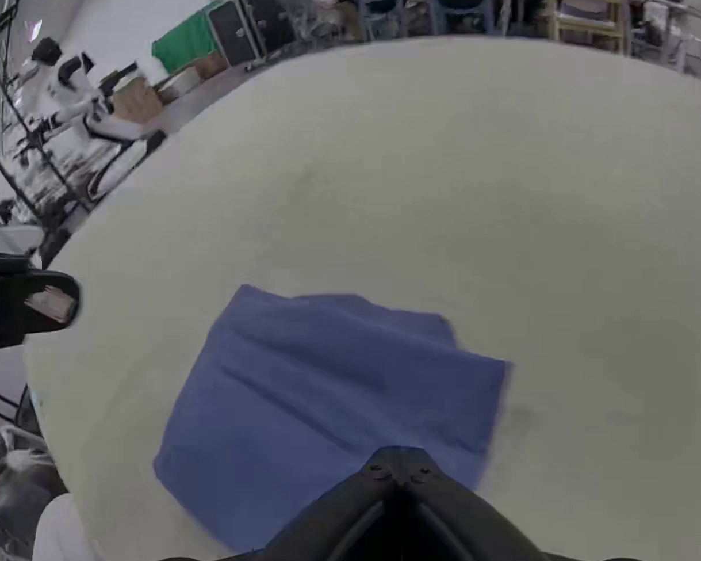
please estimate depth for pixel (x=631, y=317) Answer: 7.6 in
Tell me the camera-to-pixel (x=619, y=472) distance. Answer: 5.2 in
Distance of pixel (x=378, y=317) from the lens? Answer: 10.4 in
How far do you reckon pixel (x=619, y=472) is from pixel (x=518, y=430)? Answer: 3.0 in
